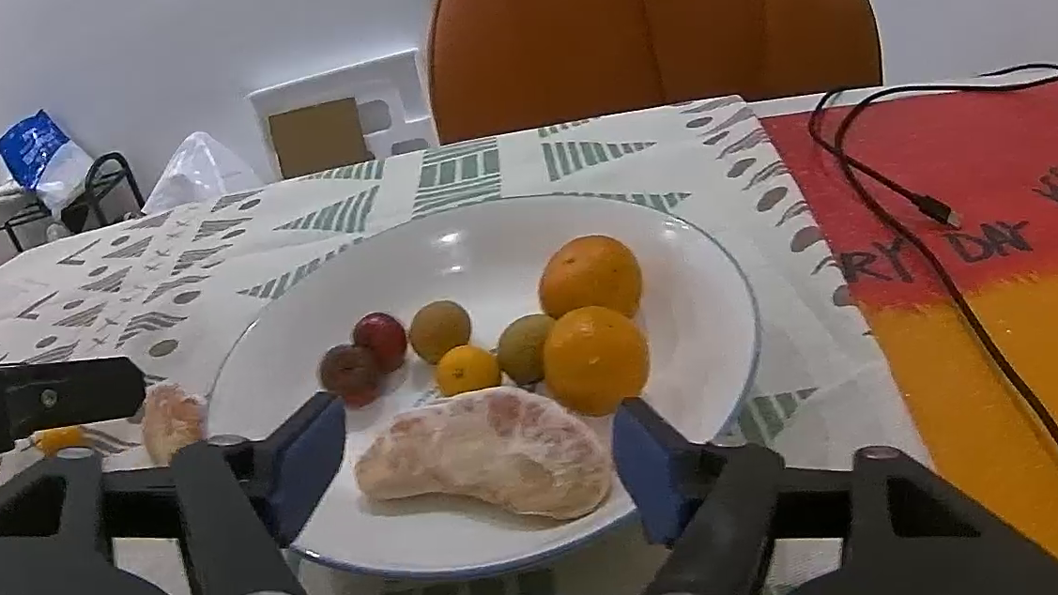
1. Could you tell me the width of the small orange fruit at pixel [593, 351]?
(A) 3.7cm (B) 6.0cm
A
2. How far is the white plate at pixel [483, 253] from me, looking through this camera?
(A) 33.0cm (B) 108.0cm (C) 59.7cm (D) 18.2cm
A
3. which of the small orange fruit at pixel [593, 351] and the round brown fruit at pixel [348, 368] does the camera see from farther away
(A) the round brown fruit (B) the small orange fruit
A
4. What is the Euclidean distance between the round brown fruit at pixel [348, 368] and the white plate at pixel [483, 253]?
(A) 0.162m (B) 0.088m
B
